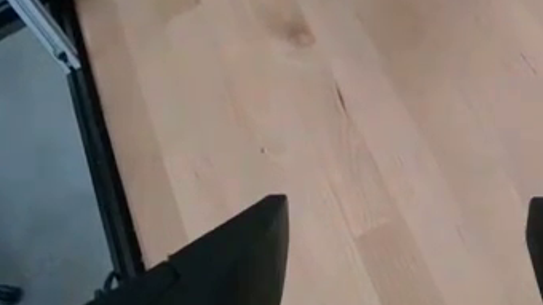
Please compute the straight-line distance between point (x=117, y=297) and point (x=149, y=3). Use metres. 0.576 m
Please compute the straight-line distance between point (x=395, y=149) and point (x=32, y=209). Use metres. 1.469 m
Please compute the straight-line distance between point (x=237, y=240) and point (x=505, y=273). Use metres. 0.371 m
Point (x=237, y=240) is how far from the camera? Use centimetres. 8.4 cm
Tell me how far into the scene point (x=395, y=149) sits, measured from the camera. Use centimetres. 45.2 cm
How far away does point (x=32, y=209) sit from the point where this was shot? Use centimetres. 167.5 cm
